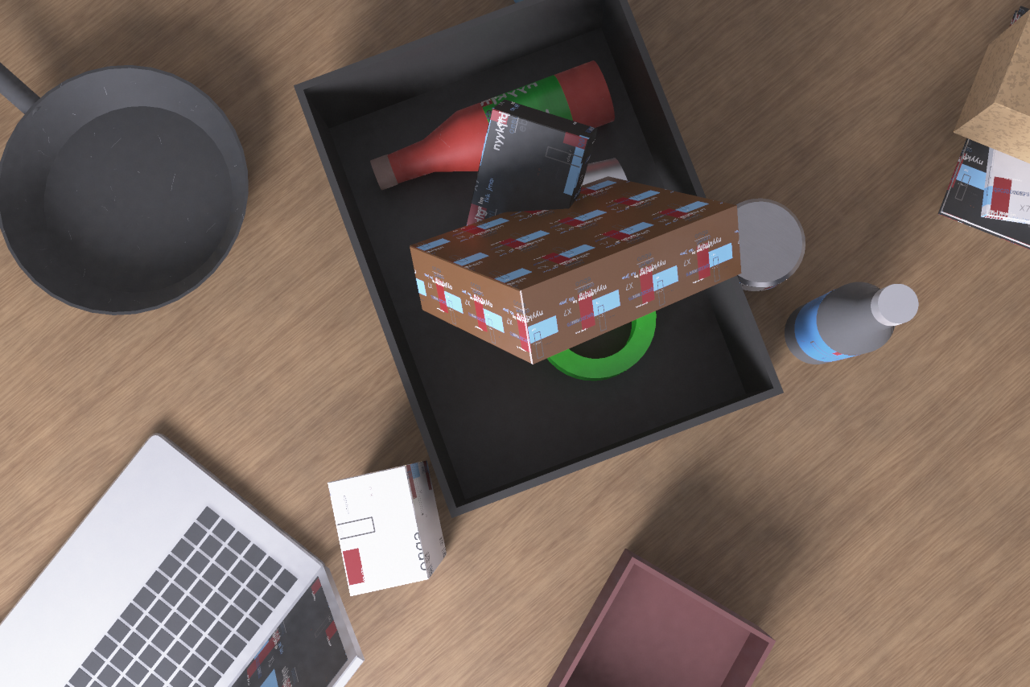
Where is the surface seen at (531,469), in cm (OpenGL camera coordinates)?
(1.6, -12.0, -100.7)

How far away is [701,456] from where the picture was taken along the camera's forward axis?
3.308 ft

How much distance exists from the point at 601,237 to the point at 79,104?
0.56 meters

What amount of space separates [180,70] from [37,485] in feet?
1.41

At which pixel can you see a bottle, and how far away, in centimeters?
[470, 125], 97.6 centimeters

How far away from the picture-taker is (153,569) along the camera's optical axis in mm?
996

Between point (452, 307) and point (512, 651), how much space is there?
14.15 inches

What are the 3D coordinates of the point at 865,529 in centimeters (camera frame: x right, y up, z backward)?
(33.2, -17.6, -100.0)

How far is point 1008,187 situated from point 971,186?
0.03 meters

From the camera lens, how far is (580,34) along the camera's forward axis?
3.420 ft

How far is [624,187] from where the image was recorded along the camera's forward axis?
0.92m

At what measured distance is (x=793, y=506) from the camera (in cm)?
100.3

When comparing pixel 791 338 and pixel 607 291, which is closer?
pixel 607 291

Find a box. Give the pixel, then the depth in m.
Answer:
(576, 265), 0.763 m

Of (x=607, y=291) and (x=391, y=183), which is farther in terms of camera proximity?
(x=391, y=183)

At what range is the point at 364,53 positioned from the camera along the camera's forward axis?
104.8 centimetres

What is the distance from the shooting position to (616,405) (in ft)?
3.32

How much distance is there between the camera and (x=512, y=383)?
101.4cm
